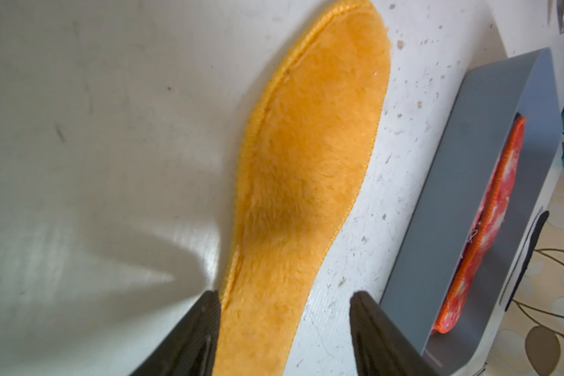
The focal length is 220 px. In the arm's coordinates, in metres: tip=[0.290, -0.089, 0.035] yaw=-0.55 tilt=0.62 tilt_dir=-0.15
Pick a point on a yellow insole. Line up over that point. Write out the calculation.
Yellow insole: at (312, 124)
Where the gripper would land: (265, 276)
Offset right in the picture ≈ 0.025 m
Offset up in the picture ≈ 0.070 m
Picture right, in the arm's axes = (cos(yaw), sin(yaw)) = (cos(-0.55), sin(-0.55)) = (0.853, -0.523)
Picture up, in the arm's axes = (-sin(yaw), cos(yaw)) = (0.523, 0.853)
Move = offset right × picture right + offset up × picture up = 0.025 × (0.853, -0.523) + 0.070 × (0.523, 0.853) = (0.058, 0.047) m
Goal = tip + move = (0.290, -0.089) + (0.058, 0.047) = (0.348, -0.042) m
Length of the move = √(0.058² + 0.047²) = 0.075 m
Lined up to begin with (within 0.02 m)? 0.075 ≥ 0.02, so no
